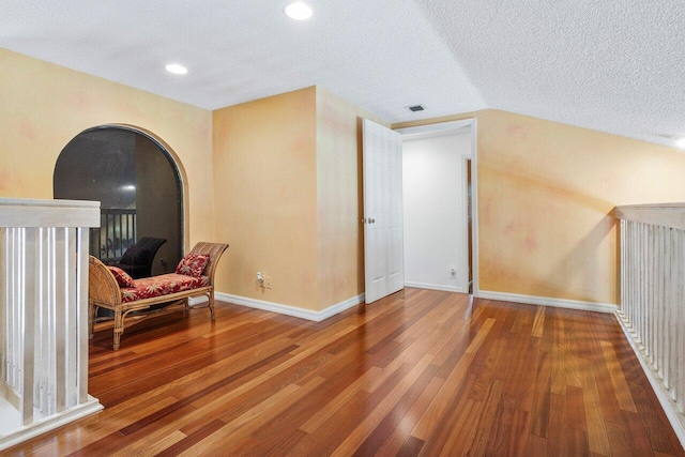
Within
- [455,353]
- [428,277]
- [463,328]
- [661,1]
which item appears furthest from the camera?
[428,277]

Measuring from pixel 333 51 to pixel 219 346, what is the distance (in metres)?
2.51

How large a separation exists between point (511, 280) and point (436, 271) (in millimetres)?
1109

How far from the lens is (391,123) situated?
4.88m

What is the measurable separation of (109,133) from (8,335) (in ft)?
7.31

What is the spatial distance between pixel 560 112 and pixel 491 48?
151 centimetres

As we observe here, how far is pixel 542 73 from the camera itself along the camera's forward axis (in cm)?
261

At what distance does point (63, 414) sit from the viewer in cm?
179

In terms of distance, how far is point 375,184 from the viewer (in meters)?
4.21

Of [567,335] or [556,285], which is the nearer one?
[567,335]

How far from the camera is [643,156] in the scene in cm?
354

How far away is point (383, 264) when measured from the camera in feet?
14.4

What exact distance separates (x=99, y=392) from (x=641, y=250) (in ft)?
12.6

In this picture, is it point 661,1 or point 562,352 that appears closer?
point 661,1

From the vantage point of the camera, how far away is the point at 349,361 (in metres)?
2.51

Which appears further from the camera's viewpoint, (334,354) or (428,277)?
(428,277)

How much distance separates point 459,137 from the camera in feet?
16.0

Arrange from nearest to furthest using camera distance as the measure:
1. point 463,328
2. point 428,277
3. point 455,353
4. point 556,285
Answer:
1. point 455,353
2. point 463,328
3. point 556,285
4. point 428,277

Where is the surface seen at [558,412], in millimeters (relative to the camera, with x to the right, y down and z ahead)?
(1125, 960, 1836)

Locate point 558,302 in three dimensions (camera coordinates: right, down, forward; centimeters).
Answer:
(240, 82, 392)

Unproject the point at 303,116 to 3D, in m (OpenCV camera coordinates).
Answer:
(-0.40, -1.15, 3.59)

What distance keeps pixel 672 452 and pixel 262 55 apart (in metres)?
3.40

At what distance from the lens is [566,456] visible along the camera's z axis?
1.50 meters
